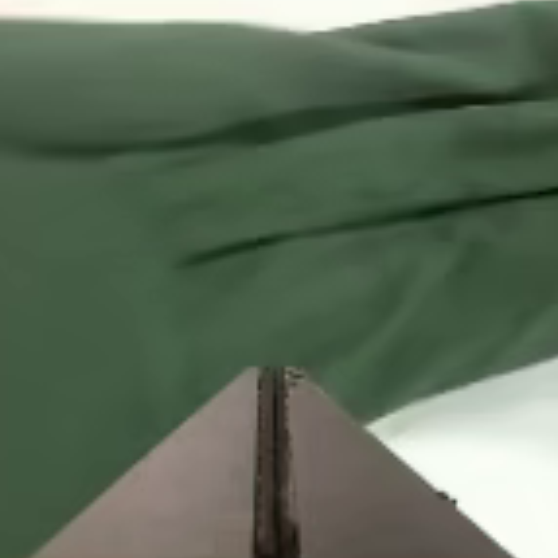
Between the point at (419, 5) and the point at (185, 17), the one that comes first in depth is the point at (185, 17).
The picture puts the point at (134, 25) at a depth of 317 millimeters.
Of the point at (17, 5) and the point at (368, 9), the camera is closer to the point at (17, 5).
The picture puts the point at (275, 5) at a depth of 357 millimeters.
